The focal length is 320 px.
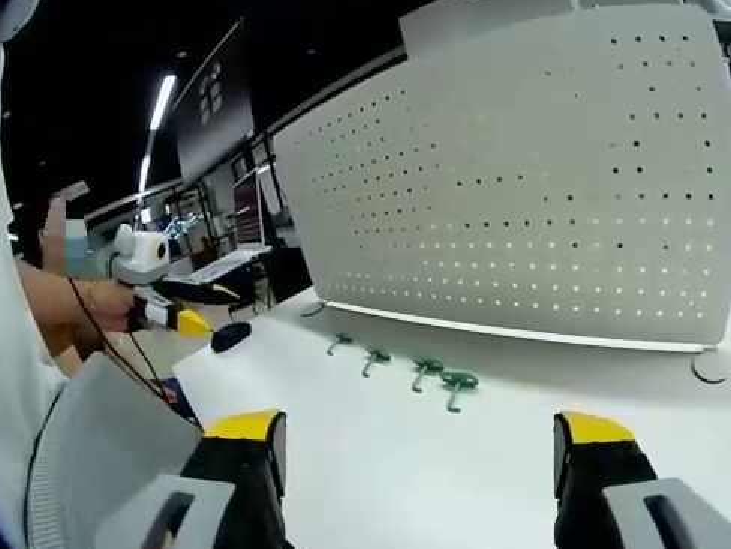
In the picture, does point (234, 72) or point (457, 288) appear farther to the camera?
point (234, 72)

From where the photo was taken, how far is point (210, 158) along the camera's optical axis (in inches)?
34.10

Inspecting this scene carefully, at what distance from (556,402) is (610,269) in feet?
0.49

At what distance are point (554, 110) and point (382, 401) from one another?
36.5 centimetres

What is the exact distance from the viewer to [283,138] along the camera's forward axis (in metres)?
0.57

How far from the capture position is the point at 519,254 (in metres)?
0.33

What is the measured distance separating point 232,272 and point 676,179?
3.092 ft

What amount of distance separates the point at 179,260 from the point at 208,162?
4.08m

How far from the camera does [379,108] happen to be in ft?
1.27

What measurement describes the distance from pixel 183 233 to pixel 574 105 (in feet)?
16.94

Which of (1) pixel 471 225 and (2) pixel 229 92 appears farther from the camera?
(2) pixel 229 92

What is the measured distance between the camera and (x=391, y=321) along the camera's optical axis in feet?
1.74

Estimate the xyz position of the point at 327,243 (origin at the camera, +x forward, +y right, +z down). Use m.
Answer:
(0.590, -0.072, -0.057)

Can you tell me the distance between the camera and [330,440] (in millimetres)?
306

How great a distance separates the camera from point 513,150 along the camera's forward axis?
0.951 ft

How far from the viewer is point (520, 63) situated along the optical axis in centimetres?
24.0

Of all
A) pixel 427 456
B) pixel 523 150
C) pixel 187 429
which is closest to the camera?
pixel 427 456

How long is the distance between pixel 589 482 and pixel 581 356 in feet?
1.00

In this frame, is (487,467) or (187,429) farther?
(187,429)

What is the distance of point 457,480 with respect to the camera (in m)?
0.21

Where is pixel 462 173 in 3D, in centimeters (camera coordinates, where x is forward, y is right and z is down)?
(34.4, 11.0, -11.8)

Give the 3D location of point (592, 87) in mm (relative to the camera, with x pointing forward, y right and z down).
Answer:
(201, 205, -178)

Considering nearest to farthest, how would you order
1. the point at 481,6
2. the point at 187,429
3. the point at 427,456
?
1. the point at 427,456
2. the point at 187,429
3. the point at 481,6
